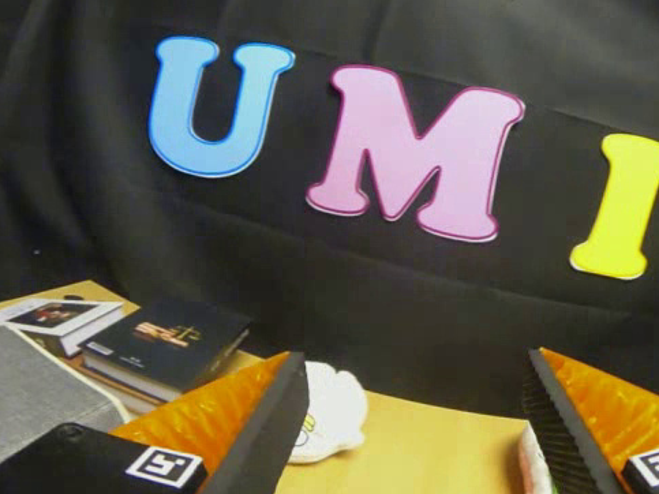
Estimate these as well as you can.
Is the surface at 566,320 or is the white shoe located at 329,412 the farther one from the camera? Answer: the surface at 566,320
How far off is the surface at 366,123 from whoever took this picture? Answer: approximately 82.7 cm
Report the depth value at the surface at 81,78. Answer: approximately 92.8 cm
